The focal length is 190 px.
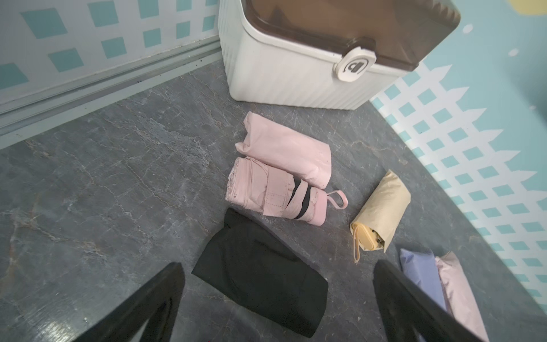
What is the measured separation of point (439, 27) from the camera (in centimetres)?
27.6

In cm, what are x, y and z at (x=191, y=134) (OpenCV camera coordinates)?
(-12.3, -4.3, 27.8)

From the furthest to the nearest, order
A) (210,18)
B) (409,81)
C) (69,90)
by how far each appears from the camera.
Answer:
(409,81)
(210,18)
(69,90)

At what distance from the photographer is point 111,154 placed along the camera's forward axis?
228mm

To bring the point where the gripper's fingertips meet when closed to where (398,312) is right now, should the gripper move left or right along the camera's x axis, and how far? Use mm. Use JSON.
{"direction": "right", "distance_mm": 46}

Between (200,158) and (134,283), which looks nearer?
(134,283)

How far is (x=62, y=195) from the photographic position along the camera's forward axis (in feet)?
0.648

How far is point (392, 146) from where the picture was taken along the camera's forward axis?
493 mm

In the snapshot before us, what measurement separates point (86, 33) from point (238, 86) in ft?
0.652

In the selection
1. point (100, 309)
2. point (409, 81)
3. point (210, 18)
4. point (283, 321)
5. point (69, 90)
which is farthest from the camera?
point (409, 81)

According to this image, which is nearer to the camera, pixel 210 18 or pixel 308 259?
pixel 308 259

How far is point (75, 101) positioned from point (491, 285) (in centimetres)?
90.2

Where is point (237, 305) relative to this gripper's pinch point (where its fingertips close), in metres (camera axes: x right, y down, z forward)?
(-0.047, 0.109, 0.137)

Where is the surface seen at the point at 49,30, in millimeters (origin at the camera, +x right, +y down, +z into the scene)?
(-260, -146, 219)

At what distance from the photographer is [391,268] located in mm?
83

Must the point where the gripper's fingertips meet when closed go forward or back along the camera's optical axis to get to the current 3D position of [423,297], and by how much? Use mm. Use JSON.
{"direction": "back", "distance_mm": 31}

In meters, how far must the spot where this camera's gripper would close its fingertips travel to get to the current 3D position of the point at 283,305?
0.176

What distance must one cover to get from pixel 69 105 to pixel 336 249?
42.1cm

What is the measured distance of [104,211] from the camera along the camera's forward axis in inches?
8.16

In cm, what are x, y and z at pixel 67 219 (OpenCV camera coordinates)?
(-21.1, 5.1, 19.3)

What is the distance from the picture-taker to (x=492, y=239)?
57.1 centimetres

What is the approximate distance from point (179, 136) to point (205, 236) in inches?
5.26

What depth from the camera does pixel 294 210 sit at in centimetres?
26.8

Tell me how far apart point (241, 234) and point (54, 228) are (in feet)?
0.605

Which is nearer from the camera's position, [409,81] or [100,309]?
[100,309]

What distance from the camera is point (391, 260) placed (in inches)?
14.27

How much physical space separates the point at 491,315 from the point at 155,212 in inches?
28.40
